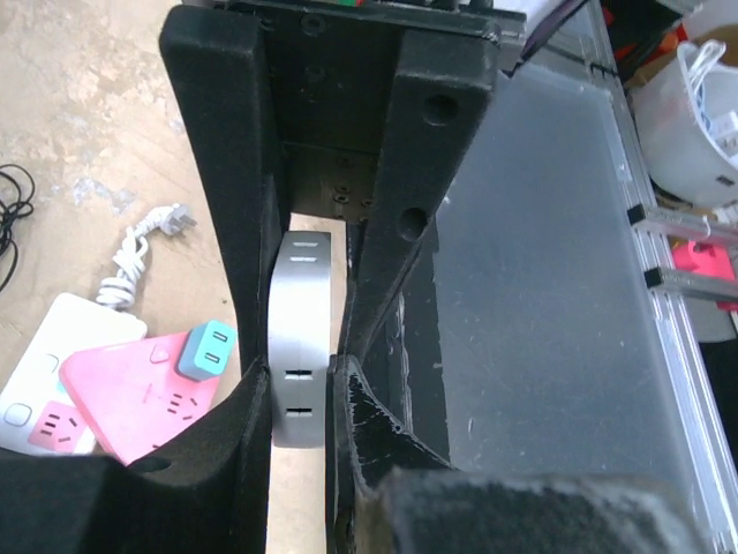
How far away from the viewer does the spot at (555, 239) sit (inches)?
29.5
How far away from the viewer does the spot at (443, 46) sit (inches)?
4.1
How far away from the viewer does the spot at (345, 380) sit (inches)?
4.8
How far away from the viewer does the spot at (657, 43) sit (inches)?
53.6
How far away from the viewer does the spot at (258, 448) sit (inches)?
4.1
